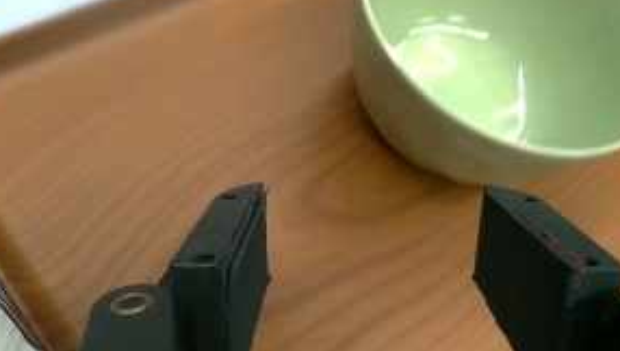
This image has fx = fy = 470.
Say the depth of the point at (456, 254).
approximately 190mm
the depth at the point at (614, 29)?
approximately 192mm
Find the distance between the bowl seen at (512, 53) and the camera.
approximately 225mm
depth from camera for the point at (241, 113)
approximately 198mm
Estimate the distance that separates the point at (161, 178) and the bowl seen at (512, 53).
approximately 170mm
